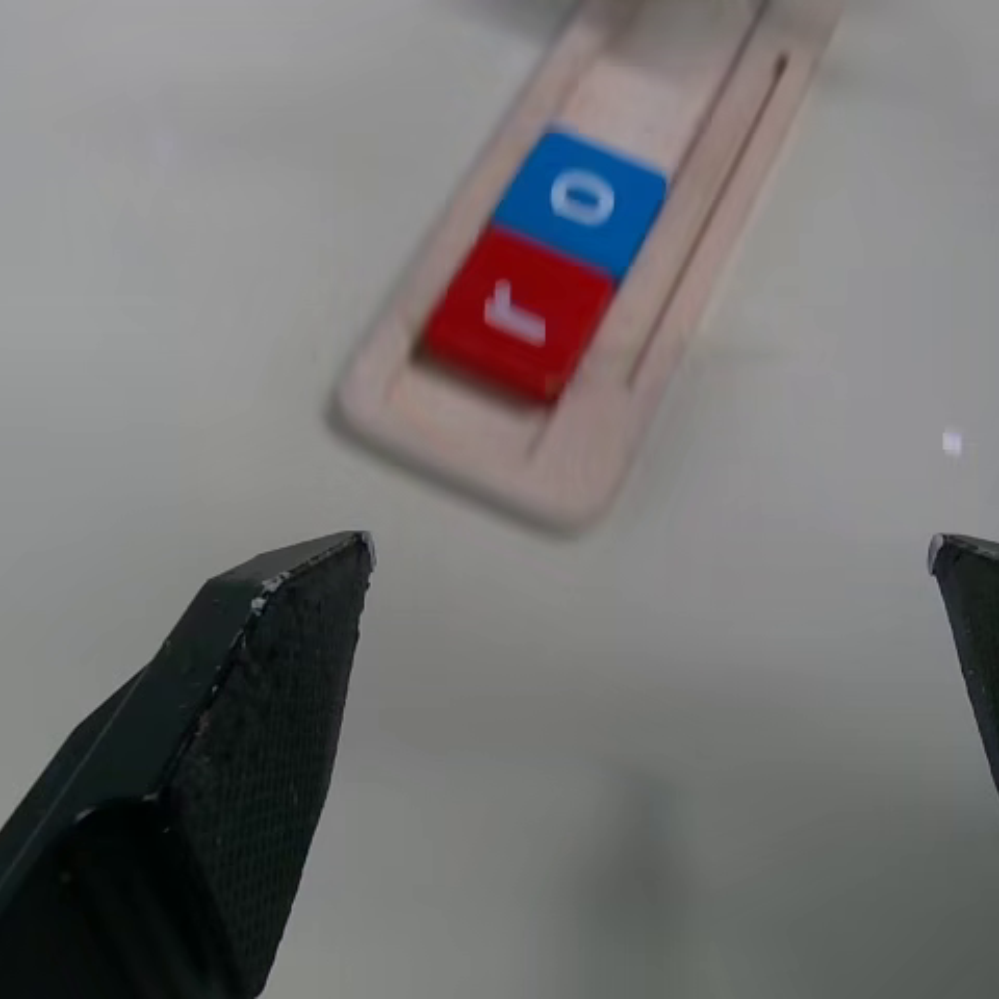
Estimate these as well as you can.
[request] depth from camera for the long pale wooden tray
Answer in mm.
[reply] 194 millimeters
[request] In this picture, how far from the camera is the blue block in mm?
[reply] 177 millimeters
[request] Verify: width of the blue block > 50 millimeters?
[reply] no
